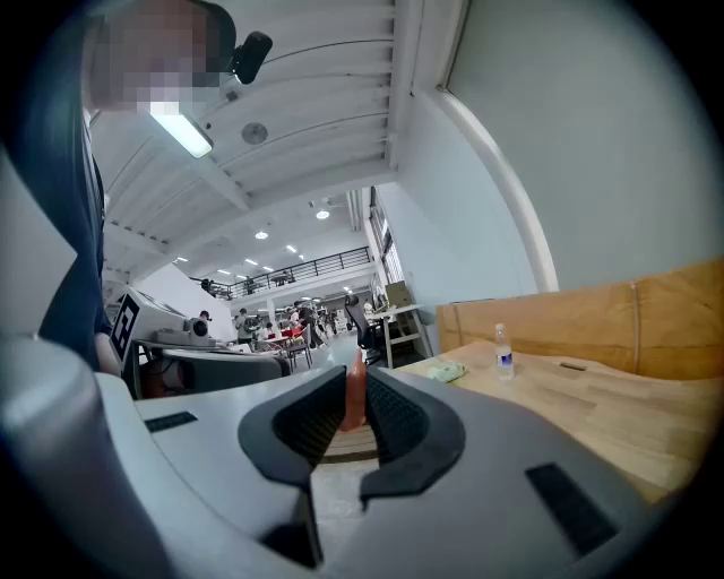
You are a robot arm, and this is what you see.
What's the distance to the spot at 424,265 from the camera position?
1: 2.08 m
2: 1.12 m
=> 1
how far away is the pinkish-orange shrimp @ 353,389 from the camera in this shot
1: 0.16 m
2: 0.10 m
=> 2
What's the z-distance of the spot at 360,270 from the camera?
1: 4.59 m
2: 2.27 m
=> 1
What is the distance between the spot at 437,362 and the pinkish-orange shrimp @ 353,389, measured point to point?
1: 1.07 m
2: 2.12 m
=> 1
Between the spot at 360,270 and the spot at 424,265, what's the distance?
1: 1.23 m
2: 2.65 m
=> 2
